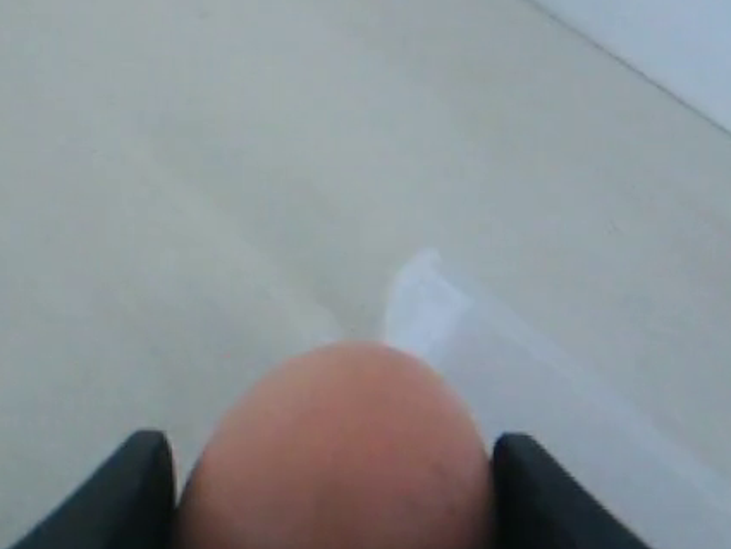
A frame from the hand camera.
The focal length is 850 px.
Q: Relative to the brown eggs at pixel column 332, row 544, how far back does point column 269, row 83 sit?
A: Around 13.7 in.
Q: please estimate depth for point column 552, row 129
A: Around 17.5 in.
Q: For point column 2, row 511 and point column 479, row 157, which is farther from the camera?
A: Point column 479, row 157.
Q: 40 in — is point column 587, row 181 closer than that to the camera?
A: Yes.
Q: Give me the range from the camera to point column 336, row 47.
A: Around 18.3 in.
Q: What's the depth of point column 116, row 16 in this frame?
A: Around 18.2 in.
